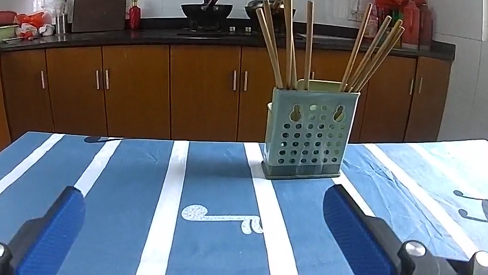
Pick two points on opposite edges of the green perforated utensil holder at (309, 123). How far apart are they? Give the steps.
Physical size ≈ 15.5 cm
Edges: (305, 177), (316, 80)
Size in the image = √((316 − 305)² + (177 − 80)²) = 98 px
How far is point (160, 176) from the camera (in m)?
0.436
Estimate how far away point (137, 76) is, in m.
1.559
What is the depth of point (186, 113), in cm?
162.3
